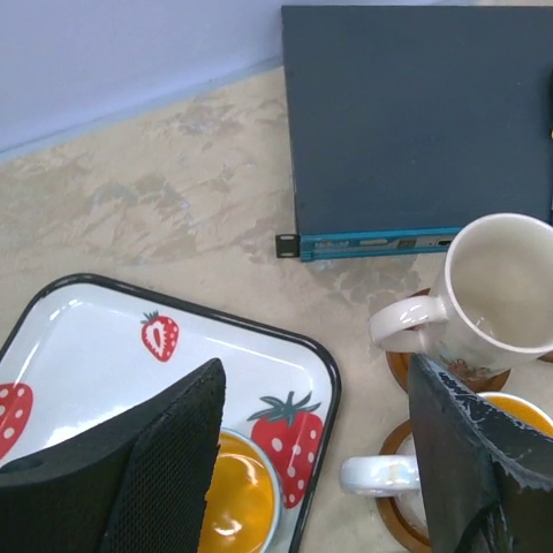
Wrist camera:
Q1. lateral delta fingertips to the tray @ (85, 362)
Reply in plain English.
A1. The left-right offset of the tray with respect to the end effector is 8 in to the left.

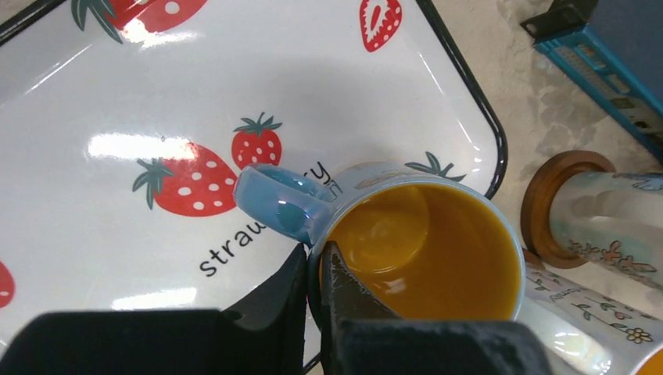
Q2. lateral delta fingertips to the strawberry tray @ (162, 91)
Reply in plain English.
A2. The left-right offset of the strawberry tray with respect to the end effector is 4 in to the left.

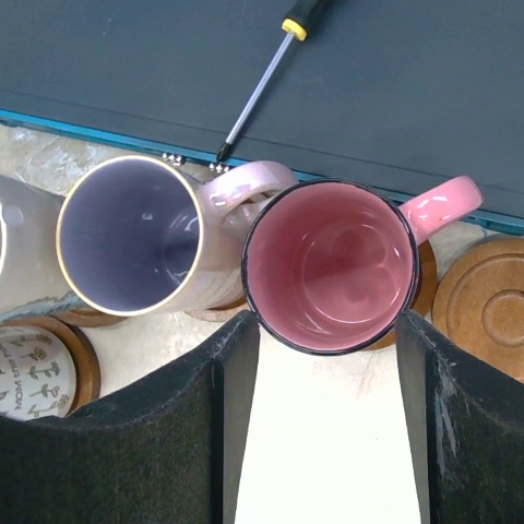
Q3. lateral delta fingertips to the purple-lined cup @ (151, 226)
Reply in plain English.
A3. The left-right offset of the purple-lined cup @ (151, 226) with respect to the end effector is 5 in to the left.

